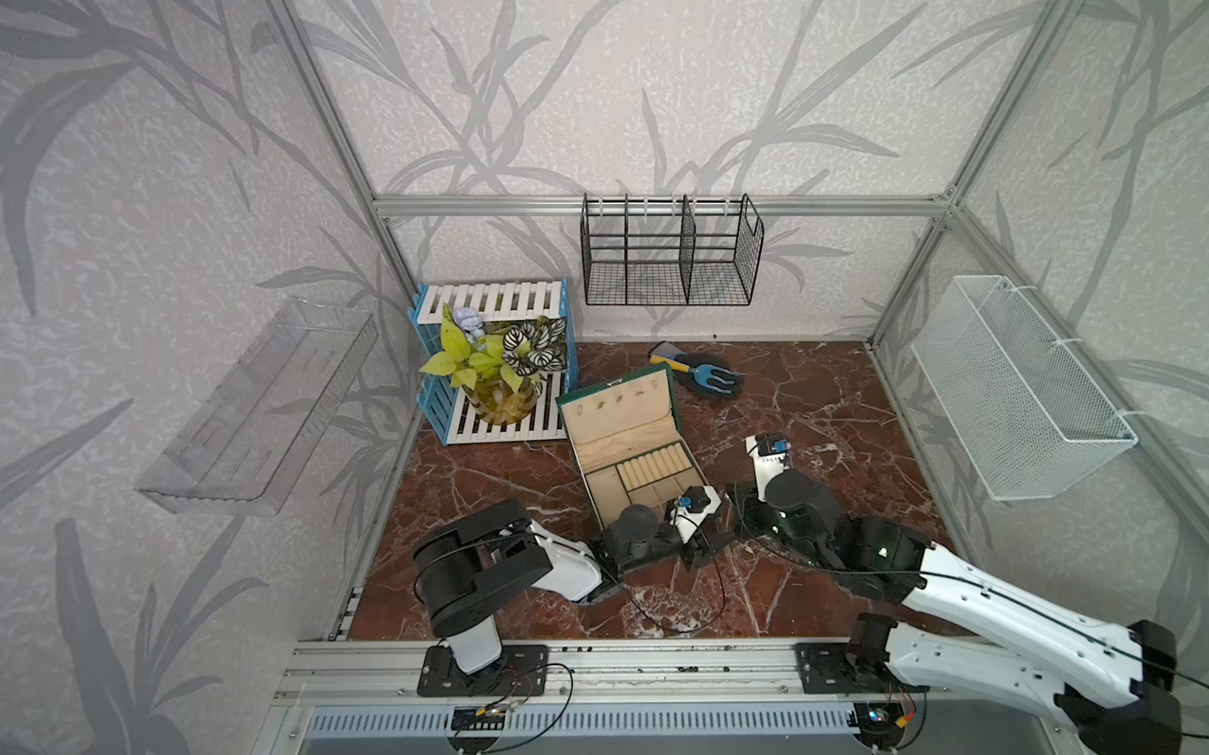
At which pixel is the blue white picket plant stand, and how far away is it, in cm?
(497, 361), 85.1 cm
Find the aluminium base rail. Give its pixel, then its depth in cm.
(600, 697), 73.4 cm
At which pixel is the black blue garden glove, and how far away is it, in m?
(664, 350), 1.198 m
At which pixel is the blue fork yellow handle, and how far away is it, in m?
(704, 375), 1.120 m
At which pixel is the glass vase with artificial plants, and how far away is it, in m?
(499, 367), 0.849 m
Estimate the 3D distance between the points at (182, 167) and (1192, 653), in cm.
139.4
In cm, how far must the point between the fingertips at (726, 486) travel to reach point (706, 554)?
10.9
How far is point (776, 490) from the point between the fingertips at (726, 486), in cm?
19.5
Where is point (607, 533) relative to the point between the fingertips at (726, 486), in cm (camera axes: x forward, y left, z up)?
-9.2, 18.2, -4.5
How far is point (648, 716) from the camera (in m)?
0.715
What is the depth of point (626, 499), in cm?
88.8
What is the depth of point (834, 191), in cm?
96.9
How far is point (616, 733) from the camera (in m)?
0.702
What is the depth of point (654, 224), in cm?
102.9
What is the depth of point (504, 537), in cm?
52.8
